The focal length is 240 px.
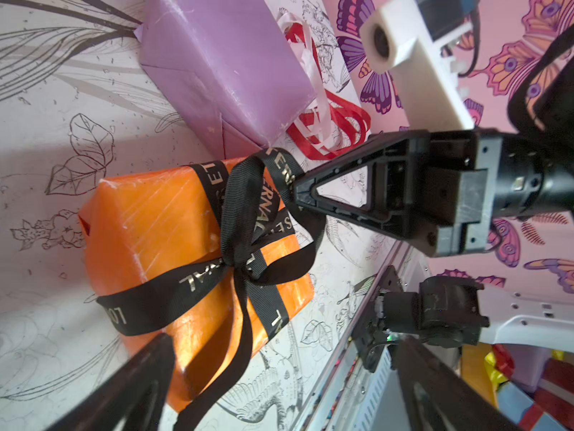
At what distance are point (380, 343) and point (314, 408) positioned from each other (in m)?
0.16

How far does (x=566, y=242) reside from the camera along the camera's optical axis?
487 millimetres

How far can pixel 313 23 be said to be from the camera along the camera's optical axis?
19.71 inches

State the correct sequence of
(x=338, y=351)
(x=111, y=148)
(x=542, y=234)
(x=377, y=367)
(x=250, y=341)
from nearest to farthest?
(x=250, y=341), (x=111, y=148), (x=338, y=351), (x=377, y=367), (x=542, y=234)

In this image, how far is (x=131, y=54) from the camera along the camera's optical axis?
0.23 m

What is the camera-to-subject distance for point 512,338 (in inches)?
12.10

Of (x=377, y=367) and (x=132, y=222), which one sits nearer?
(x=132, y=222)

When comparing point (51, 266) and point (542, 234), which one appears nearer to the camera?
point (51, 266)

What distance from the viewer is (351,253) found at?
421 mm

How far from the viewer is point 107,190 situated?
126 millimetres

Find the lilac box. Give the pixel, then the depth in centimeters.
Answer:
[222, 64], 20.4 centimeters

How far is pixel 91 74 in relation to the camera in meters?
0.20

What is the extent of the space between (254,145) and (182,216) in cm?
10.6

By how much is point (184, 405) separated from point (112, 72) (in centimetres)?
25.3

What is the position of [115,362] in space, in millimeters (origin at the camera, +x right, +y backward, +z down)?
(-125, -178, 101)

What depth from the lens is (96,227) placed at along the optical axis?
13.3cm

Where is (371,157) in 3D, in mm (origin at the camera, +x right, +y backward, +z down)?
(55, -156, -35)

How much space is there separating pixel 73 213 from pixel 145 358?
0.531 feet

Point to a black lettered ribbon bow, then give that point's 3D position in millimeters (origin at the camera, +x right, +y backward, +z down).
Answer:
(252,232), at (-24, -166, 11)
